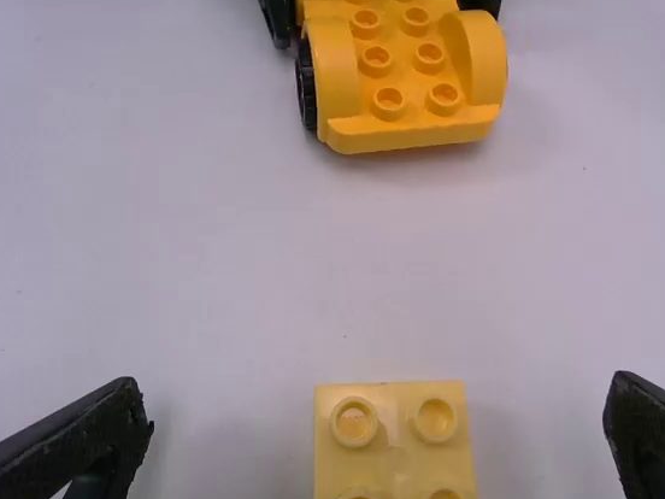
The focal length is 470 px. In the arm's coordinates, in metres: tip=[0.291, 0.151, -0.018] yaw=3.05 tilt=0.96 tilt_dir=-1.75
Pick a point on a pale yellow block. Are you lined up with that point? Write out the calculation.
Pale yellow block: pixel (396, 446)
Where the gripper would land if lowered straight down: (374, 403)
Gap right in the image ≈ 0.004 m
Gap up in the image ≈ -0.009 m
Image right, in the arm's axes = (cos(yaw), sin(yaw)) = (cos(3.05), sin(3.05)) = (-0.996, 0.091)
Image up, in the arm's axes = (-sin(yaw), cos(yaw)) = (-0.091, -0.996)
Move = gap right × image right + gap up × image up = 0.004 × (-0.996, 0.091) + (-0.009) × (-0.091, -0.996) = (-0.003, 0.009) m
Target = tip + move = (0.291, 0.151) + (-0.003, 0.009) = (0.288, 0.160) m
Distance to move = √((-0.003)² + 0.009²) = 0.009 m
Lined up (within 0.02 m)? 0.009 < 0.02, so yes
